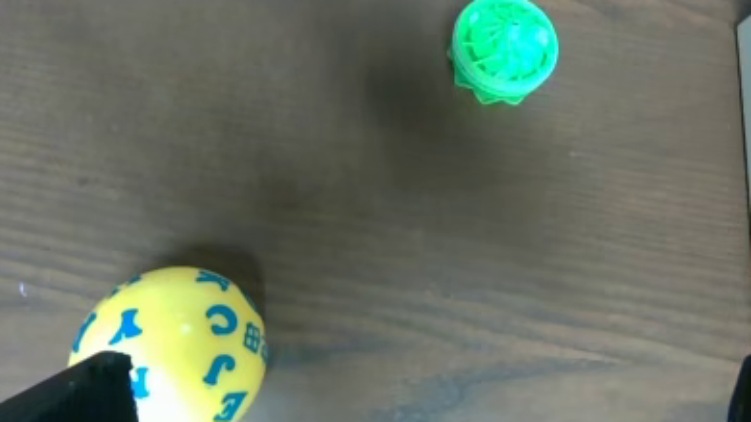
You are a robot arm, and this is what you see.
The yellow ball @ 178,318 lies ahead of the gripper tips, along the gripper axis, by 3.6 inches.
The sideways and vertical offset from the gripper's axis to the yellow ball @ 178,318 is 3.2 inches to the left and 2.5 inches down.
